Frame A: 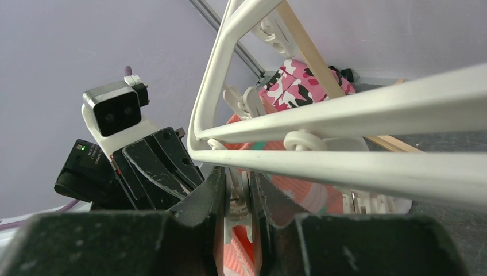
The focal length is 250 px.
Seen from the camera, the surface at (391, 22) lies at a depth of 0.454m.
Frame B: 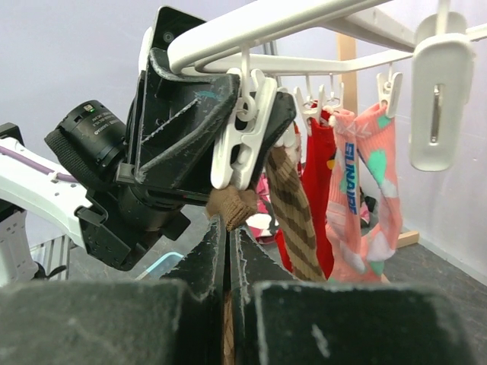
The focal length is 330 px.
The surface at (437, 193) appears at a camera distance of 0.628m.
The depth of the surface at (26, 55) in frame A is 0.604m.
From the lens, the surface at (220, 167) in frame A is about 0.131m away.
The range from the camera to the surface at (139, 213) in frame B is 0.281m.
